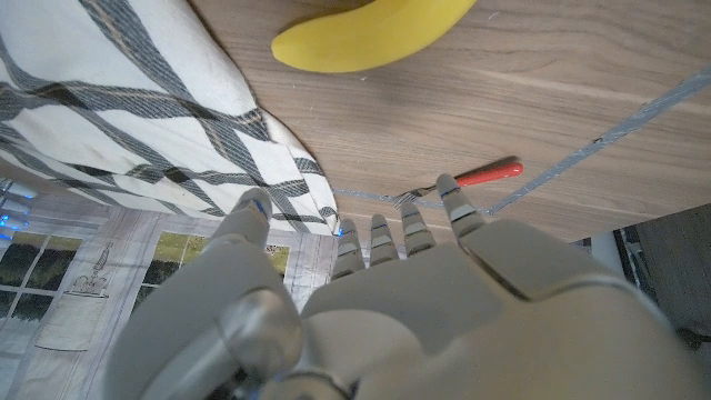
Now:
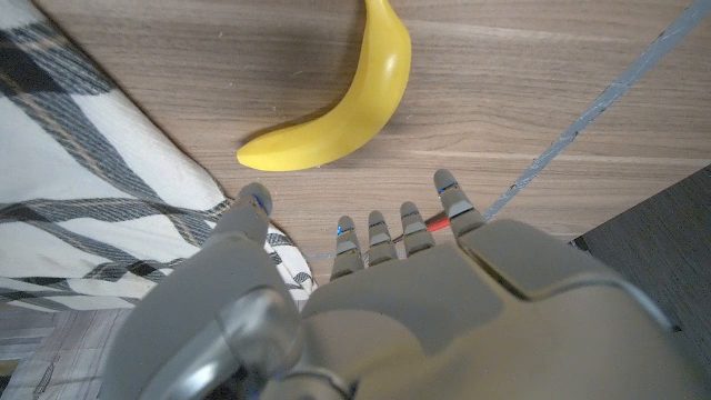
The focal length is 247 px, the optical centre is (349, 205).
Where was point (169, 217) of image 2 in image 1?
[200, 122]
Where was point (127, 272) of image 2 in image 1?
[163, 177]
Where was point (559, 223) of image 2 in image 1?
[637, 199]
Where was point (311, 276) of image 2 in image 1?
[336, 212]
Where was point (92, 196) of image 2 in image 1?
[125, 84]
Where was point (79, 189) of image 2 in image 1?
[111, 73]
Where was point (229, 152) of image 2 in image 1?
[263, 46]
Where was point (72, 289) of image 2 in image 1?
[118, 185]
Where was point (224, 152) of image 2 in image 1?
[259, 45]
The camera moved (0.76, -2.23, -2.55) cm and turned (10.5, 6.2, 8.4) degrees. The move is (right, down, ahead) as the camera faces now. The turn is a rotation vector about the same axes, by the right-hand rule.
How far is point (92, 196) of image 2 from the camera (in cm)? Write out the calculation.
In image 1: (125, 84)
Lens distortion: small, but non-square pixels can throw off triangulation
Estimated depth ≈ 26.4 cm
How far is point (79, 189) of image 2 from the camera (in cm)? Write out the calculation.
In image 1: (111, 73)
Lens distortion: small, but non-square pixels can throw off triangulation
Estimated depth ≈ 25.4 cm
